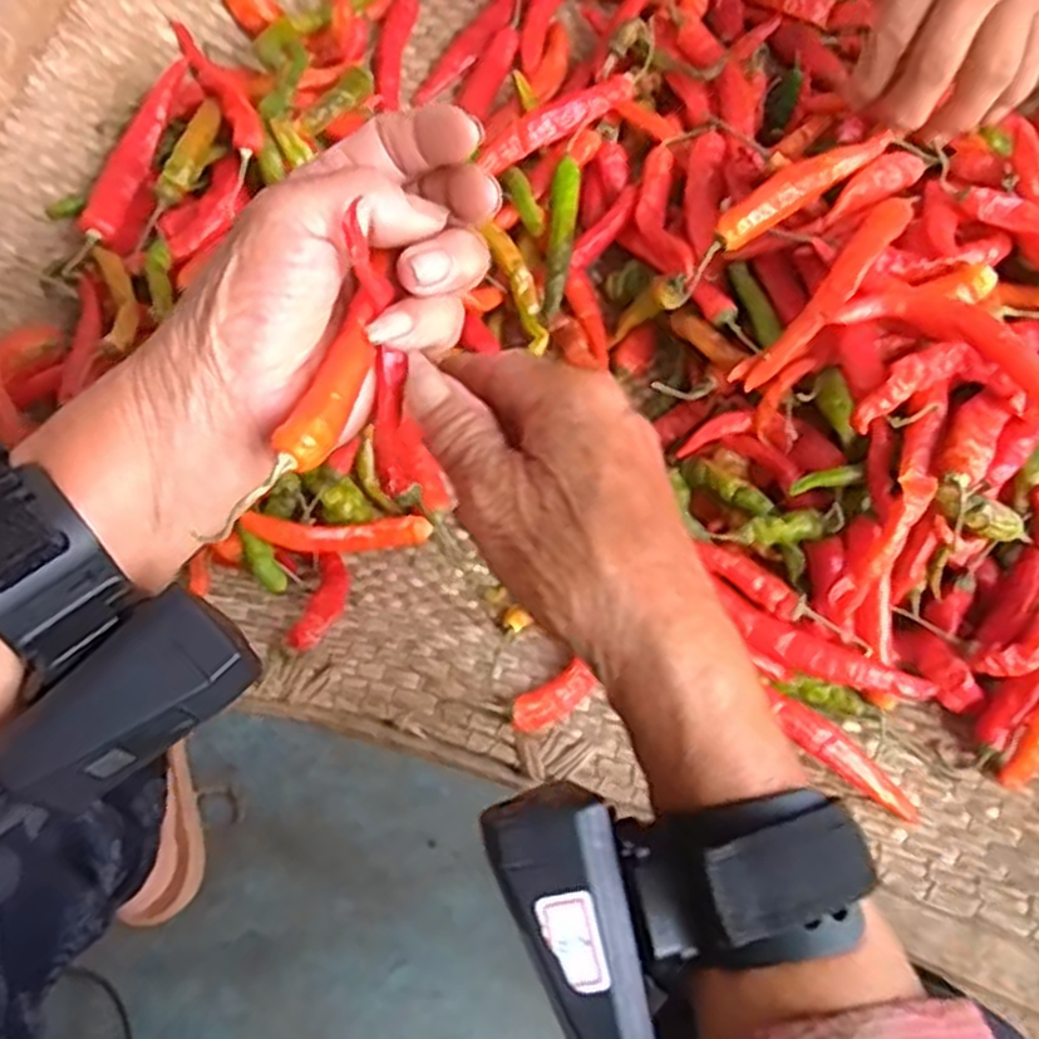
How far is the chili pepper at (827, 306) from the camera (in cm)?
37.6
